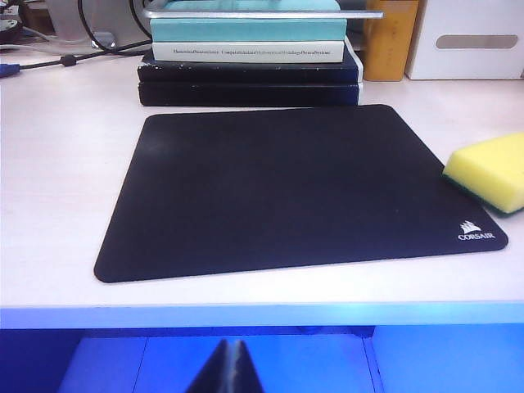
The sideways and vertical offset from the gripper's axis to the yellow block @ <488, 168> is 19.5 centimetres right and 5.4 centimetres down.
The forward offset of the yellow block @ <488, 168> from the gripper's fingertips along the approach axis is 23.0 centimetres.
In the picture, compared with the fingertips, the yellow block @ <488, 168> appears higher.
